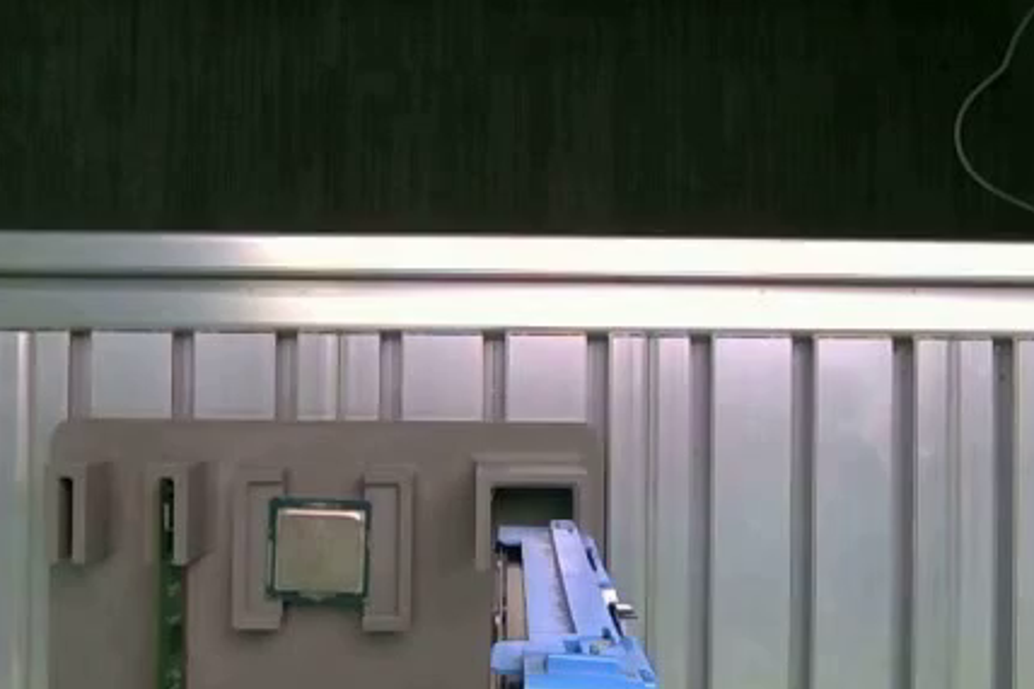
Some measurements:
The processor chip located at (320, 537) is approximately 0.04 m in width.
